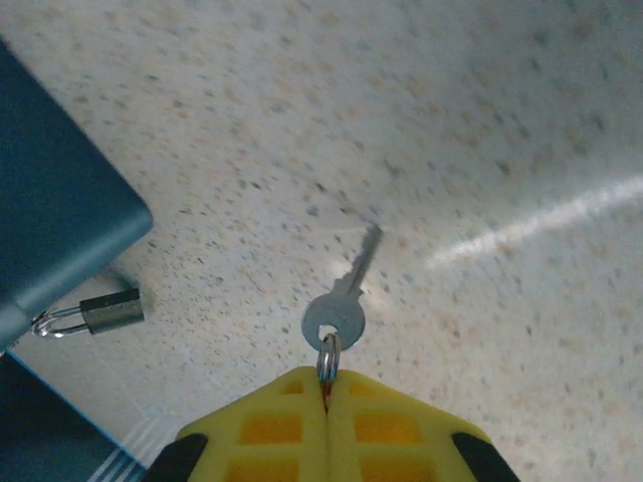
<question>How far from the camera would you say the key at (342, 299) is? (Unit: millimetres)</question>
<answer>I'd say 97 millimetres.</answer>
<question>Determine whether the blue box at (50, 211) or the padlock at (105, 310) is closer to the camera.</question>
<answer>The blue box, it seems.</answer>
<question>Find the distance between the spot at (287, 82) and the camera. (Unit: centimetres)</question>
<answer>It's about 10.2 centimetres away.</answer>
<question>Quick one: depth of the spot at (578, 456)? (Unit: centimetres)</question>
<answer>The depth is 13.5 centimetres.</answer>
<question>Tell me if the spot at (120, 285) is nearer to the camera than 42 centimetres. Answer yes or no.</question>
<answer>yes</answer>
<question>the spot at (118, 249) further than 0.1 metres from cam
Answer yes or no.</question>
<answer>yes</answer>
